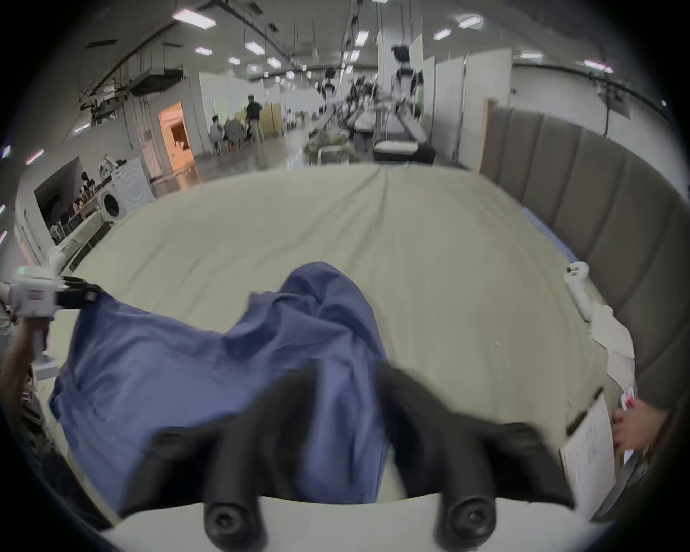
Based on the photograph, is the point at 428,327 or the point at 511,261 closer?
the point at 428,327

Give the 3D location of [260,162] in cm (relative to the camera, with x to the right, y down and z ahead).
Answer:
(-152.8, -206.5, 314.7)

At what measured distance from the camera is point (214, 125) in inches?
159.98

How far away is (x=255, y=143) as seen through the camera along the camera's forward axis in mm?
5271

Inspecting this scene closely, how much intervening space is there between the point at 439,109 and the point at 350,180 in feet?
11.88

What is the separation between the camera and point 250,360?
16.9 centimetres

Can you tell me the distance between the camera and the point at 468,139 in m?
2.10

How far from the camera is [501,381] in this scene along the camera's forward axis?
6.51 inches

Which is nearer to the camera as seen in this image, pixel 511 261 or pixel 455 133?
pixel 511 261

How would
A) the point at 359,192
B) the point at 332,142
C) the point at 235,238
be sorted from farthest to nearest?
the point at 332,142 > the point at 359,192 > the point at 235,238

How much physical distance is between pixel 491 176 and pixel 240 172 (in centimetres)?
341.0

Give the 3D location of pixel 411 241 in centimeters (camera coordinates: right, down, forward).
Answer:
(11.9, -6.2, 35.1)

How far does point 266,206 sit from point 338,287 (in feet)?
1.29

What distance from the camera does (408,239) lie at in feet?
1.16

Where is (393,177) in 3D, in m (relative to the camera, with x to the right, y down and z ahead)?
(0.164, -0.336, 0.631)

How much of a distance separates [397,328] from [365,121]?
5.22 m

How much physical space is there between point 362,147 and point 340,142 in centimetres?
275.7

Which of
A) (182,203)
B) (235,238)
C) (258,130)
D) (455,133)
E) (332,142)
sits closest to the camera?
(235,238)

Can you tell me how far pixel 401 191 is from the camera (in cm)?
52.8

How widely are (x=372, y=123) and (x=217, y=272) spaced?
5174 mm

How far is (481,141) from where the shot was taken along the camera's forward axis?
65.7 cm

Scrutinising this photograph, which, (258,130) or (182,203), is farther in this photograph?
(258,130)

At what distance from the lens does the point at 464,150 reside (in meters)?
2.25
